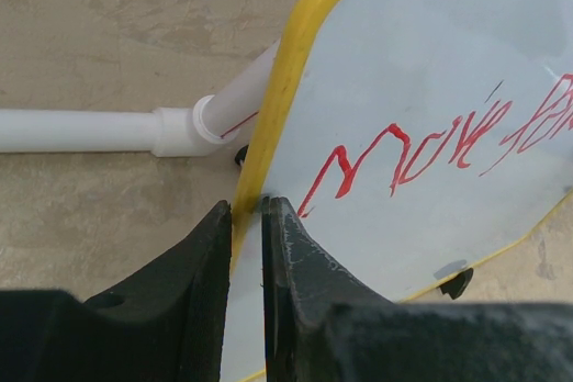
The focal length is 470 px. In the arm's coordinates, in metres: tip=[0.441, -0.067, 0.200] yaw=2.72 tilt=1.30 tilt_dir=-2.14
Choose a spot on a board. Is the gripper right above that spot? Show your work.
Board: at (471, 38)
Spot straight below the gripper: (254, 205)
Gap right in the picture ≈ 0.047 m
Gap up in the picture ≈ 0.045 m
Picture right, in the arm's axes = (cos(yaw), sin(yaw)) = (cos(2.72), sin(2.72)) = (-0.912, 0.409)
Picture up, in the arm's axes = (-sin(yaw), cos(yaw)) = (-0.409, -0.912)
Move = gap right * picture right + gap up * picture up = 0.047 * (-0.912, 0.409) + 0.045 * (-0.409, -0.912) = (-0.061, -0.022) m
Goal = tip + move = (0.441, -0.067) + (-0.061, -0.022) = (0.380, -0.089) m
Distance to move = sqrt((-0.061)^2 + (-0.022)^2) = 0.065 m
Lined up (within 0.02 m)? 0.065 >= 0.02, so no
